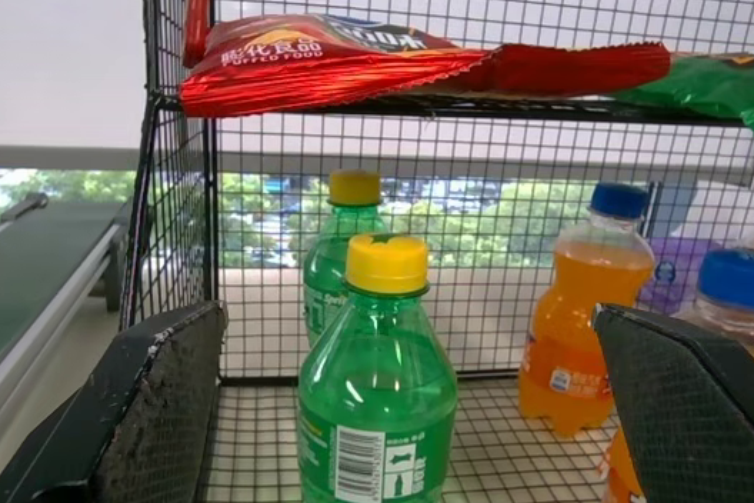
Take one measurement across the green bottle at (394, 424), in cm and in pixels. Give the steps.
Actual span ~ 5.7 cm
Edges: (299, 423), (452, 426)
Apparent span = sqrt((452 - 299)**2 + (426 - 423)**2) = 153 px
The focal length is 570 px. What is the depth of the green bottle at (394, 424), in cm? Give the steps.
Distance from the camera = focal length * actual span / apparent span = 570 * 5.7 / 153 = 21.2 cm
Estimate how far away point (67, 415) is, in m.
0.064
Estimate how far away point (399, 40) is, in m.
0.254
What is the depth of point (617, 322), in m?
0.095
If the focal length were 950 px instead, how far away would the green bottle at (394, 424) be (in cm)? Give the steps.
Distance from the camera = focal length * actual span / apparent span = 950 * 5.7 / 153 = 35.4 cm
